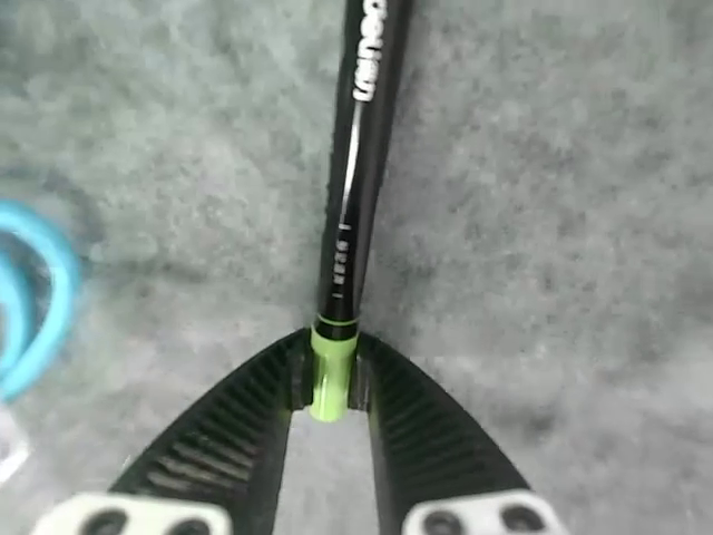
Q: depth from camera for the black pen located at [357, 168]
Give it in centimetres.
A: approximately 9.1cm
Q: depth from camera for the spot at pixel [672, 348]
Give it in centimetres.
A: approximately 12.0cm
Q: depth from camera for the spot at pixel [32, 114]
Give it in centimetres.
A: approximately 9.8cm
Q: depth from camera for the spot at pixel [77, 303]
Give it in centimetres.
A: approximately 11.9cm
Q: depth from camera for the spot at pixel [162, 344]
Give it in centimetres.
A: approximately 12.5cm
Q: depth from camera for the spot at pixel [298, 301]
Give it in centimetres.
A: approximately 11.7cm
